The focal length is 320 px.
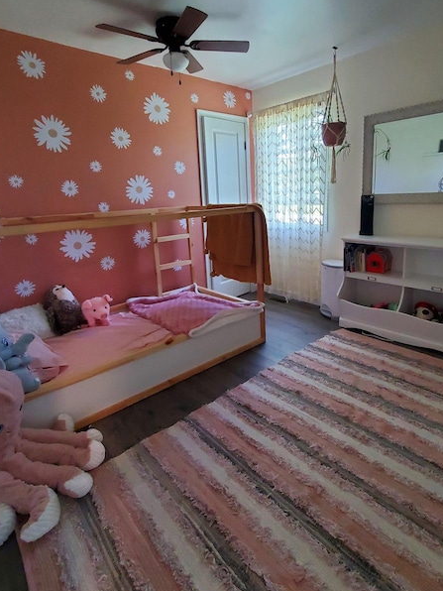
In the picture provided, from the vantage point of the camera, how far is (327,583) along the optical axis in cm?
113

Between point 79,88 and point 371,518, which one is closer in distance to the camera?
point 371,518

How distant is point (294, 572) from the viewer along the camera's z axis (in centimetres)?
117

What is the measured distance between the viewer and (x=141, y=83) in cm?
281

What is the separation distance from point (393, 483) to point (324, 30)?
294 centimetres

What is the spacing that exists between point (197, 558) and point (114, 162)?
2.81 meters

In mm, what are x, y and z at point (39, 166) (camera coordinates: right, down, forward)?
(-1402, -1036, 2528)

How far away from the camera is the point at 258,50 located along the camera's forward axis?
247cm

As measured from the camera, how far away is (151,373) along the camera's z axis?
2.21 m

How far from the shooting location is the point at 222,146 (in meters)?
3.42

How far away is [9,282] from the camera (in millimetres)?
2575

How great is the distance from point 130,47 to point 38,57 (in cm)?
68

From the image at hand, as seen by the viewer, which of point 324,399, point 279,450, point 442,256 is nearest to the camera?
point 279,450

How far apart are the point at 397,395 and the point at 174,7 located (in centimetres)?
287

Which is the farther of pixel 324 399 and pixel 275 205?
pixel 275 205

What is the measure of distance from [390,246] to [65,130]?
2.90 m

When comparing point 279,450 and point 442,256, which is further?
point 442,256

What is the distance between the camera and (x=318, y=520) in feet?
4.33

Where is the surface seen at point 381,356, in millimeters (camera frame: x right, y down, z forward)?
(1245, 451, 2378)

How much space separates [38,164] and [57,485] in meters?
2.20

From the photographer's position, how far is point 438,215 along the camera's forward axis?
2.39m

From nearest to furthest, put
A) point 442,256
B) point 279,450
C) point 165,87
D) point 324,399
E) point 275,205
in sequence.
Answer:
point 279,450 → point 324,399 → point 442,256 → point 165,87 → point 275,205

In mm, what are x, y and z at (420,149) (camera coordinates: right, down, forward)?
(1697, -1250, 2369)
